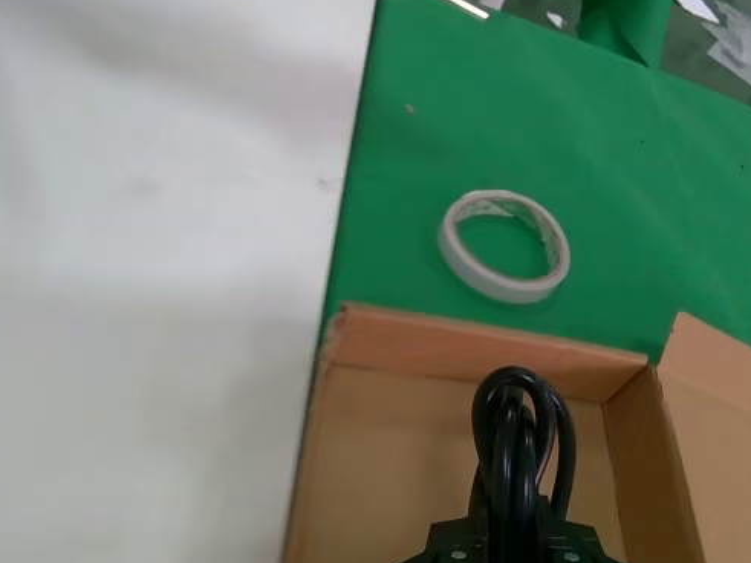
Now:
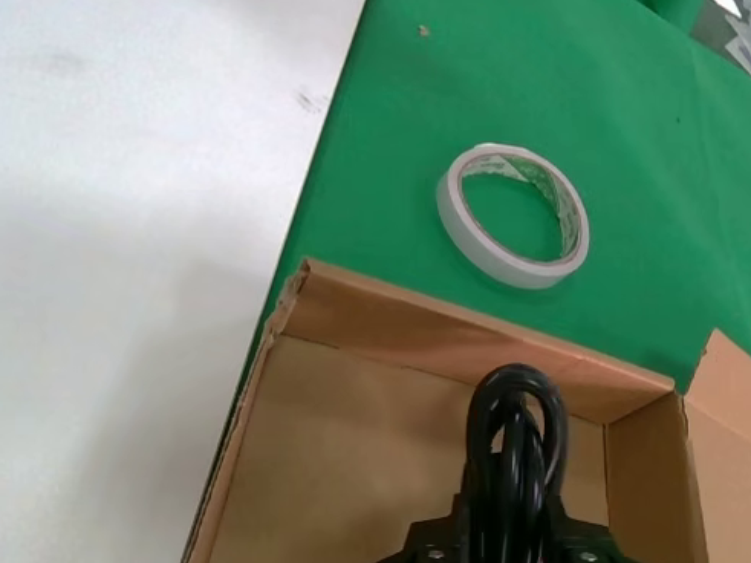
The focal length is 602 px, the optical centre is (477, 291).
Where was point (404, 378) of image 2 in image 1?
[430, 386]
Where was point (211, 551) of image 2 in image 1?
[303, 525]
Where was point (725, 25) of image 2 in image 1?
[704, 33]
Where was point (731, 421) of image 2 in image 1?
[705, 385]
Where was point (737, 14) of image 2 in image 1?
[715, 20]
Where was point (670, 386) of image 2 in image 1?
[644, 360]
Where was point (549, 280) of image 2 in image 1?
[539, 294]
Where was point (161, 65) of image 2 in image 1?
[212, 175]
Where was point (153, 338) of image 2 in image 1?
[239, 378]
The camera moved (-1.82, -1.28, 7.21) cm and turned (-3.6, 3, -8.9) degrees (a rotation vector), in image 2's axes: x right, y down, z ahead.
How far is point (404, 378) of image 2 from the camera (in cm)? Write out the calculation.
Same point in image 1: (430, 386)
Lens distortion: small
Corrected for the turn = (430, 386) rotated by (3.6, -3, 8.9) degrees = (387, 337)
Parallax in y = 337 − 378 = -41 px
Pixels from centre = 337 − 291 = 46 px
Depth = (focal length × move down − pixels from centre × move ahead) ÷ parallax = (602 × (-1.28) − 46 × 7.21) ÷ (-41) = (-770.56 − 331.66) ÷ (-41) = -1102.22 ÷ (-41) = 26.9 cm
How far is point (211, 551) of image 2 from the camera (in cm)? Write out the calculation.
Same point in image 1: (303, 525)
Lens distortion: small
Corrected for the turn = (303, 525) rotated by (3.6, -3, 8.9) degrees = (241, 455)
Parallax in y = 455 − 551 = -96 px
Pixels from centre = 455 − 291 = 164 px
Depth = (focal length × move down − pixels from centre × move ahead) ÷ parallax = (602 × (-1.28) − 164 × 7.21) ÷ (-96) = (-770.56 − 1182.44) ÷ (-96) = -1953 ÷ (-96) = 20.3 cm
